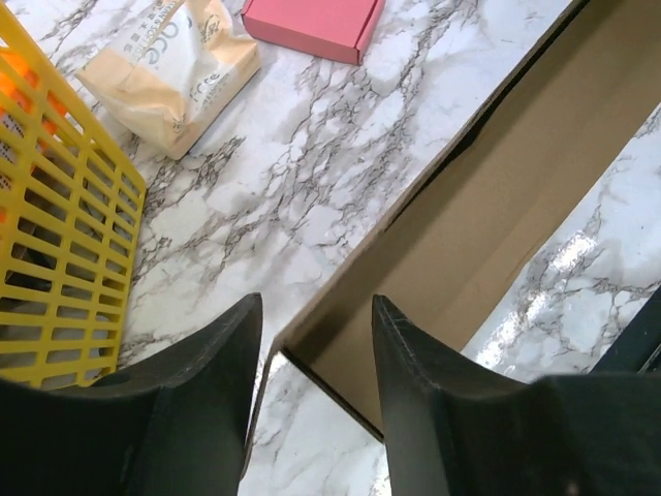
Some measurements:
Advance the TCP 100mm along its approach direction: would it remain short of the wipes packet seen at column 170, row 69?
Yes.
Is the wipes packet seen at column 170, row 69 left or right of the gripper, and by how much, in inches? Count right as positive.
-5.2
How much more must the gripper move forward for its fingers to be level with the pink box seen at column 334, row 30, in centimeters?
34.1
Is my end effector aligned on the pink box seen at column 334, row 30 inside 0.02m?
No.
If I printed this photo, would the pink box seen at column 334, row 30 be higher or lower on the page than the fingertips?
Higher.
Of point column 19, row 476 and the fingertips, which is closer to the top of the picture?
The fingertips.
